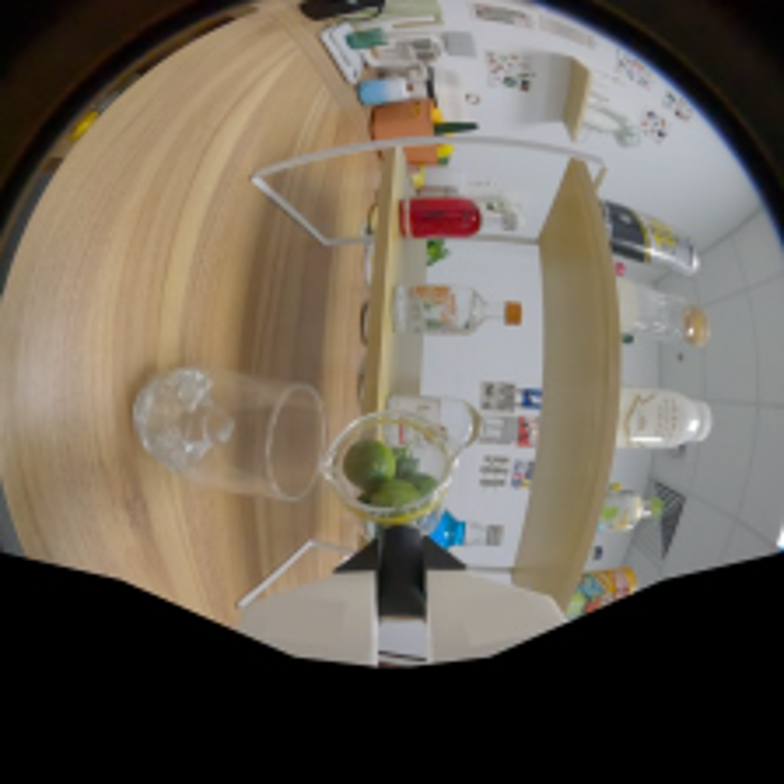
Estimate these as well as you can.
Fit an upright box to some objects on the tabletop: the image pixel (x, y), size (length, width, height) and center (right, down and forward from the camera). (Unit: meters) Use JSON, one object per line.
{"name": "clear glass cup", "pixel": [225, 428], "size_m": [0.064, 0.063, 0.135], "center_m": [-0.114, 0.021, 0.165]}

